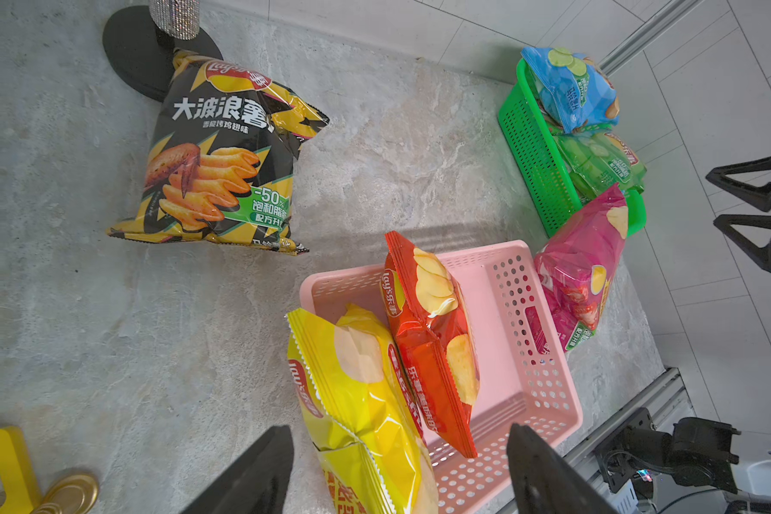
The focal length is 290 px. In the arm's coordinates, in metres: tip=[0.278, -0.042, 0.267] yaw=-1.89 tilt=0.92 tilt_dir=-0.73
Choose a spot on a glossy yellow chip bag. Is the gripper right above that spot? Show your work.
Glossy yellow chip bag: pixel (360, 415)
Going straight down, the gripper lands at: (332, 413)
Gap right in the image ≈ 0.015 m
Gap up in the image ≈ -0.001 m
Image right, in the arm's axes = (cos(yaw), sin(yaw)) = (cos(-1.89), sin(-1.89)) = (-0.314, -0.949)
Image up, in the arm's axes = (-sin(yaw), cos(yaw)) = (0.949, -0.314)
Move = gap right * image right + gap up * image up = 0.015 * (-0.314, -0.949) + (-0.001) * (0.949, -0.314) = (-0.006, -0.014) m
Goal = tip + move = (0.278, -0.042) + (-0.006, -0.014) = (0.272, -0.056) m
Length of the move = sqrt((-0.006)^2 + (-0.014)^2) = 0.015 m
Lined up (within 0.02 m)? 0.015 < 0.02, so yes
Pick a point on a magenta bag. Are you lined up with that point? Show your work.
Magenta bag: pixel (575, 264)
Going straight down, the gripper lands at: (332, 413)
Gap right in the image ≈ 0.343 m
Gap up in the image ≈ 0.161 m
Image right, in the arm's axes = (cos(yaw), sin(yaw)) = (cos(-1.89), sin(-1.89)) = (-0.314, -0.949)
Image up, in the arm's axes = (-sin(yaw), cos(yaw)) = (0.949, -0.314)
Move = gap right * image right + gap up * image up = 0.343 * (-0.314, -0.949) + 0.161 * (0.949, -0.314) = (0.045, -0.376) m
Goal = tip + move = (0.278, -0.042) + (0.045, -0.376) = (0.323, -0.418) m
Length of the move = sqrt(0.045^2 + (-0.376)^2) = 0.379 m
Lined up (within 0.02 m)? 0.379 >= 0.02, so no
